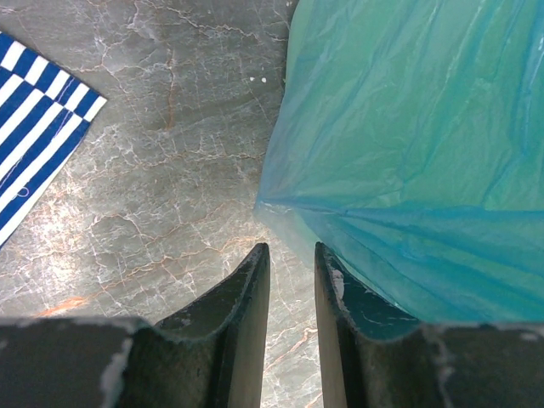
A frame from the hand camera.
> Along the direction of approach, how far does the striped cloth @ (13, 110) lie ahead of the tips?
6.0 cm
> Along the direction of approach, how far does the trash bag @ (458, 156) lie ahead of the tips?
9.1 cm
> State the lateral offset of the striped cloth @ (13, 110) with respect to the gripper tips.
12.8 cm to the left
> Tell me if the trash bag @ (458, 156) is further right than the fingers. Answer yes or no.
yes
